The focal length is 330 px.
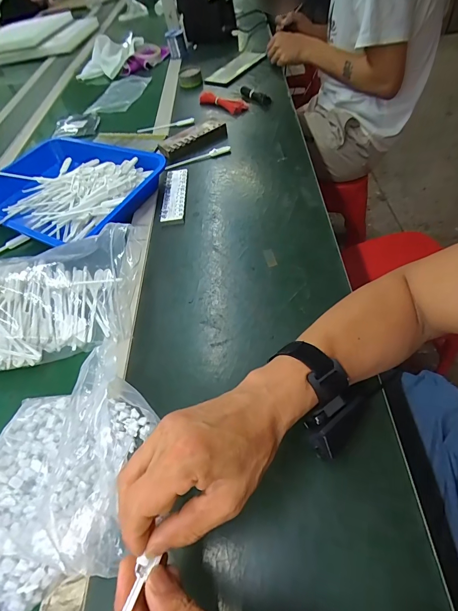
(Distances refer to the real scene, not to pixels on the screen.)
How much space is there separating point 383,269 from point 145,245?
649mm

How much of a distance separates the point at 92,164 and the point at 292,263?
0.476 m

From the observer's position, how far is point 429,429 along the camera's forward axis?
474 mm

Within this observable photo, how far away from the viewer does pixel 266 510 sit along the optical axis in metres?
0.299

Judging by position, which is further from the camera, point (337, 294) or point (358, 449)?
point (337, 294)

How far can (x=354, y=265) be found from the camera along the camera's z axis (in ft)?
2.884

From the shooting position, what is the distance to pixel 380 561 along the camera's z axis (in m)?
0.268

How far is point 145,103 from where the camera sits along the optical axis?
853 millimetres

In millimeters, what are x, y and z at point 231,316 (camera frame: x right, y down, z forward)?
(4, 15, 428)

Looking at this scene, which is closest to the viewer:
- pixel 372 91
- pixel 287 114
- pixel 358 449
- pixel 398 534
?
pixel 398 534

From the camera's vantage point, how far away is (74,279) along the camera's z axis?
49.8cm

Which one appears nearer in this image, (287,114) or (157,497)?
(157,497)

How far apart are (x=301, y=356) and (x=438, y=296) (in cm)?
13.9

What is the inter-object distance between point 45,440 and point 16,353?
5.63 inches

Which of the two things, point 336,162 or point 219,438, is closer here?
point 219,438

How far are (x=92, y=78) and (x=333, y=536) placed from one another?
1215mm

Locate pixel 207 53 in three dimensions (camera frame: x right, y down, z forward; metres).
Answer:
(-0.061, -0.725, 0.937)

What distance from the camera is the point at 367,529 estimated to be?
0.283 meters

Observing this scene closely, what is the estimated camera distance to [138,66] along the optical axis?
924 mm

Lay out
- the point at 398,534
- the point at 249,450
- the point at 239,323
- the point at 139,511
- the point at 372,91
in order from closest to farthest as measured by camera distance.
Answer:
1. the point at 139,511
2. the point at 249,450
3. the point at 398,534
4. the point at 239,323
5. the point at 372,91

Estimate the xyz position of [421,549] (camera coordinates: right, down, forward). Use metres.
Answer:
(0.157, 0.200, 0.267)

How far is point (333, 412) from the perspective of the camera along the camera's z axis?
298mm

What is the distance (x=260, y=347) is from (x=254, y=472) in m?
0.176
